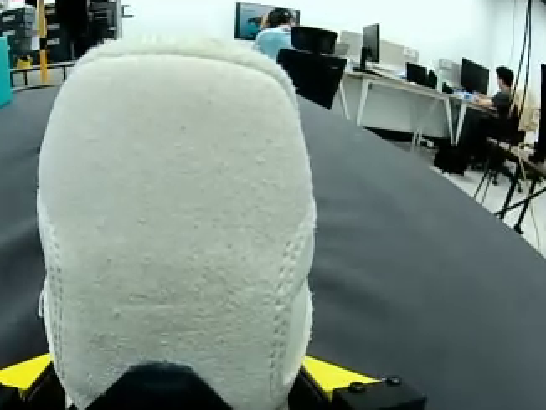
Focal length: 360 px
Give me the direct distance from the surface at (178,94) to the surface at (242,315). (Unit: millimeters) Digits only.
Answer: 45
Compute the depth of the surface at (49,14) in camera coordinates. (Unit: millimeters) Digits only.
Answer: 2043
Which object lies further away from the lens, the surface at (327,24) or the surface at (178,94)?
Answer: surface at (327,24)
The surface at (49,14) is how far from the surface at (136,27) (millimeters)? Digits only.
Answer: 816
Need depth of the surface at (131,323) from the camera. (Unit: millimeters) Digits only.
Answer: 64
